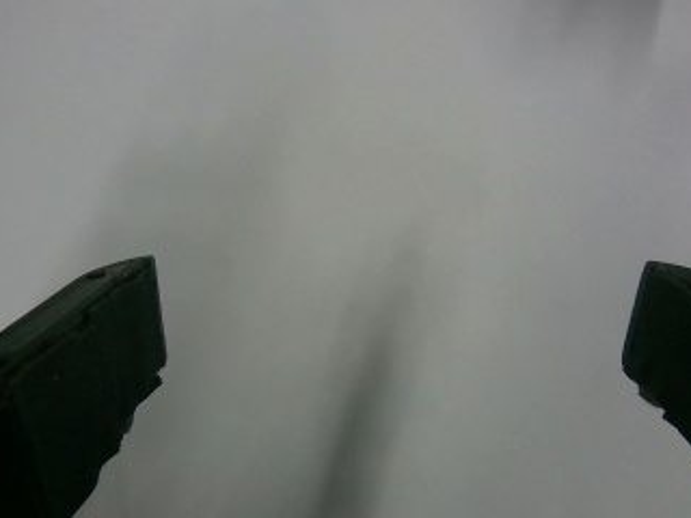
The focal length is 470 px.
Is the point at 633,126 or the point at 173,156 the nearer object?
the point at 173,156

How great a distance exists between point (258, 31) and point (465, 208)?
0.123 m

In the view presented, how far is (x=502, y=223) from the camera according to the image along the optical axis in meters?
0.196

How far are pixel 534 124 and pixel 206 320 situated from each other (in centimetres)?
16.5

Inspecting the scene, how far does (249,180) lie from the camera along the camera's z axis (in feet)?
0.633

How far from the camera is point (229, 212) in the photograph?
0.188 m

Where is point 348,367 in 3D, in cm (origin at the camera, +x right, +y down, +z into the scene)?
(0.1, 4.1, 17.6)

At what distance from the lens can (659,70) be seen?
0.223 metres

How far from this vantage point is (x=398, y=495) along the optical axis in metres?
0.165

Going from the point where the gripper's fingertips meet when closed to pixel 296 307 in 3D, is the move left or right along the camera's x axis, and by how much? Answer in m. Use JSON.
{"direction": "left", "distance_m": 0.029}

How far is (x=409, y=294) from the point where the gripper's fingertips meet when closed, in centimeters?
7.3

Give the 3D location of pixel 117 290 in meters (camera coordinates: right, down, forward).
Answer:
(-0.037, 0.005, 0.076)

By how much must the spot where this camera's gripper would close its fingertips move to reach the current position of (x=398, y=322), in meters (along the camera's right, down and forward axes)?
(0.010, 0.017, 0.068)

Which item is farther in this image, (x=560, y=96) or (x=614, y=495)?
(x=560, y=96)

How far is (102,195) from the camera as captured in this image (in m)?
0.186

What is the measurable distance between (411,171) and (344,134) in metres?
0.033

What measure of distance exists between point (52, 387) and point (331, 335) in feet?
0.400

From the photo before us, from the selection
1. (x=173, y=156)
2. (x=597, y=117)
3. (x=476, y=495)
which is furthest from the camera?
(x=597, y=117)

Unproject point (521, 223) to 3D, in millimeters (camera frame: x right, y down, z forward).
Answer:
(74, -15, 197)

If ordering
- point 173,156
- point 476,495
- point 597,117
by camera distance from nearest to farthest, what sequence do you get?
point 476,495 < point 173,156 < point 597,117

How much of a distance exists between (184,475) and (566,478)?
13.8 centimetres

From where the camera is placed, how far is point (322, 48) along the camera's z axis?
0.697 feet

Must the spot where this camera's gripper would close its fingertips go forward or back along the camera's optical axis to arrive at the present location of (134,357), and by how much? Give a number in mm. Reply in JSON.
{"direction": "back", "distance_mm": 33}

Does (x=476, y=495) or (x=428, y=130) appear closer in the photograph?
(x=476, y=495)

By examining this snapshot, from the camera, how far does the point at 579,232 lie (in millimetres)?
198

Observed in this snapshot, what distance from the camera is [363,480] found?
0.544 ft

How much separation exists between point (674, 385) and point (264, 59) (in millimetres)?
195
